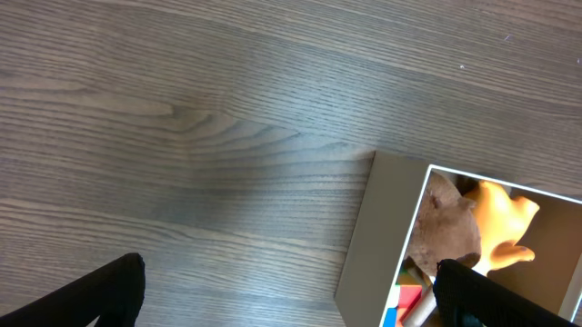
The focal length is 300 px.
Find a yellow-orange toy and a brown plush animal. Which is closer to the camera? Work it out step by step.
Yellow-orange toy: pixel (504, 214), depth: about 29.2 cm
Brown plush animal: pixel (446, 237), depth: about 23.9 cm
Comparison: 23.9 < 29.2
Closer: brown plush animal
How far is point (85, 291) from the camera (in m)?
0.069
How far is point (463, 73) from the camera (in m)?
0.332
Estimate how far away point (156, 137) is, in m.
0.299
